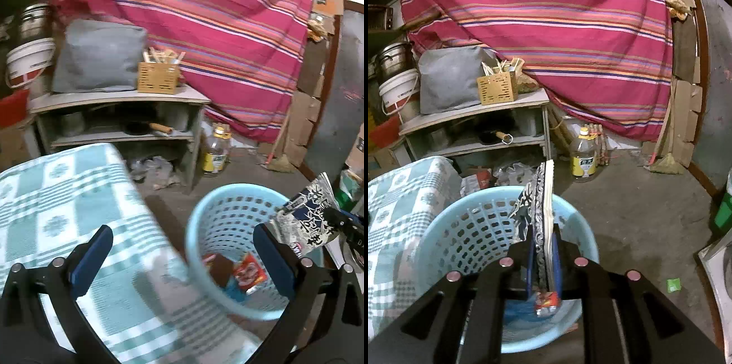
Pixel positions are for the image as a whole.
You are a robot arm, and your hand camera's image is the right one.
Q1. The black-and-white snack packet at (541, 212) or the oil bottle at (584, 159), which one's closer?
A1. the black-and-white snack packet

Q2. ok so the striped red cloth at (582, 56) and the point at (658, 281), which one is further away from the camera in this shot
A2. the striped red cloth at (582, 56)

Q3. From the black-and-white snack packet at (541, 212), how far is the striped red cloth at (582, 56) (mm)? A rough figure will do.
A3. around 1034 millimeters

Q4. I want to know how far the point at (532, 135) is from the camera. (in mm) A rough figure will do.
A4. around 786 millimeters

